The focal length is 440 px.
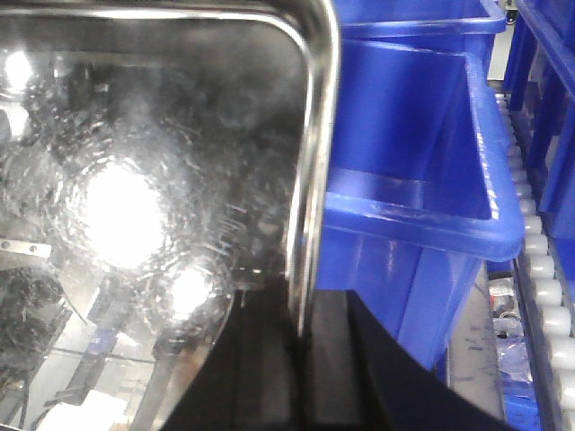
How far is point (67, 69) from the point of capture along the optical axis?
0.189m

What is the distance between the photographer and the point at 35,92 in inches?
7.53

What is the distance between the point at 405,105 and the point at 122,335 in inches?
19.33

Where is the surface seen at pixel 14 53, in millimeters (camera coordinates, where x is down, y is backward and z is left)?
(-65, -195, 120)

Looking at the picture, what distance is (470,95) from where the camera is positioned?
0.407m

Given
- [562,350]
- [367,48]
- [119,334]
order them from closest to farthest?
[119,334]
[562,350]
[367,48]

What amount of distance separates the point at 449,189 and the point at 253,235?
0.345m

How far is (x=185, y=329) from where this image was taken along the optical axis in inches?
6.46

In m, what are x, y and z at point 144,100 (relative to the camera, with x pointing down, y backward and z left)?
(-0.040, -0.176, 0.057)

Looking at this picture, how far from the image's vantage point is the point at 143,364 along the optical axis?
0.545 ft

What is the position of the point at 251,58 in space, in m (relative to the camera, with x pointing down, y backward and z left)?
(-0.054, -0.167, 0.014)

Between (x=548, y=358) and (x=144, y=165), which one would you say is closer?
(x=144, y=165)

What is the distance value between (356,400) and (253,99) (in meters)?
0.117

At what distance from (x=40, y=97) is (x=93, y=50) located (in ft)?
0.101

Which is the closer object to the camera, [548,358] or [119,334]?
[119,334]

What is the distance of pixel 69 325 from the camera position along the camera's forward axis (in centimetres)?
17.0

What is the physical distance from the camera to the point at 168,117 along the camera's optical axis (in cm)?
17.1

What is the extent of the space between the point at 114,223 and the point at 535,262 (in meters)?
0.453

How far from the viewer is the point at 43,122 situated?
0.616 feet

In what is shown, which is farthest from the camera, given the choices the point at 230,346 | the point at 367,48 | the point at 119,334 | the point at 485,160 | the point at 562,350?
the point at 367,48

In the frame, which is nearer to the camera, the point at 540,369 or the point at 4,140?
the point at 4,140

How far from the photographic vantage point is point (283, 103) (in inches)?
6.53

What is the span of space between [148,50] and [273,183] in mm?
76
